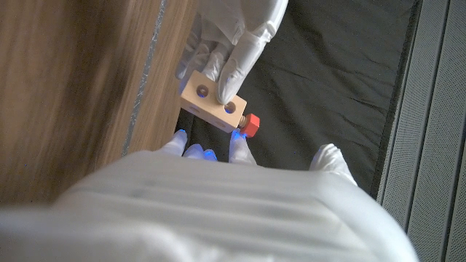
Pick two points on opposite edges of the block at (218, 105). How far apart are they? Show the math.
Real size ≈ 6.2 cm
Edge pixels: (185, 87), (240, 117)
Size in pixels = sqrt((240 - 185)^2 + (117 - 87)^2) = 63 px
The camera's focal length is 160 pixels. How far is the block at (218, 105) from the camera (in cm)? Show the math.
Distance from the camera = focal length * real size / size in pixels = 160 * 6.2 / 63 = 15.7 cm
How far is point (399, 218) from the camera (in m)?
1.087
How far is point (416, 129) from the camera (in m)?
1.130
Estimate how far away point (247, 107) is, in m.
0.610
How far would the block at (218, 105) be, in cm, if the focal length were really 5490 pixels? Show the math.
Distance from the camera = focal length * real size / size in pixels = 5490 * 6.2 / 63 = 540.3 cm
